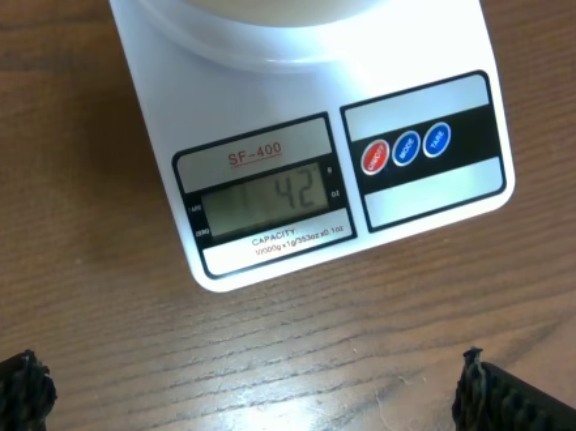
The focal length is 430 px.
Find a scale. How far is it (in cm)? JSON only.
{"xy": [327, 126], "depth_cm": 17.6}
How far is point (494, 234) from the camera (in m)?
0.205
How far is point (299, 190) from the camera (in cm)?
17.8
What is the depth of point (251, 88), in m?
0.171
